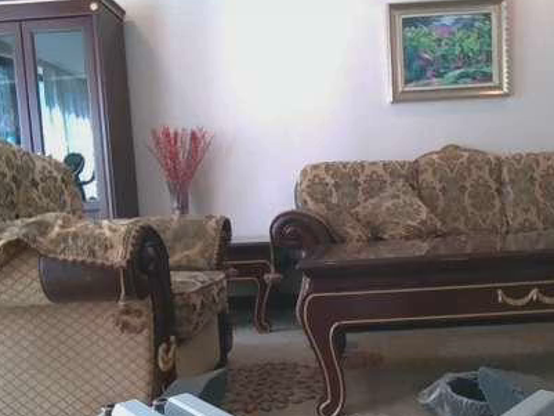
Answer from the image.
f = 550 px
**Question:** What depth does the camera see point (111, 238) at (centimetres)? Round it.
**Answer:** 142 cm

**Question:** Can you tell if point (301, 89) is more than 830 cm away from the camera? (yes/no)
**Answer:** no

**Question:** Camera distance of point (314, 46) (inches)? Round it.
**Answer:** 148 in

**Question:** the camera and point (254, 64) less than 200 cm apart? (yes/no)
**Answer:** no

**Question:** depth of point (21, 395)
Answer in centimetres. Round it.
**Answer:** 155 cm

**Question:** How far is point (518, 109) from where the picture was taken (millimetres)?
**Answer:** 3606 mm

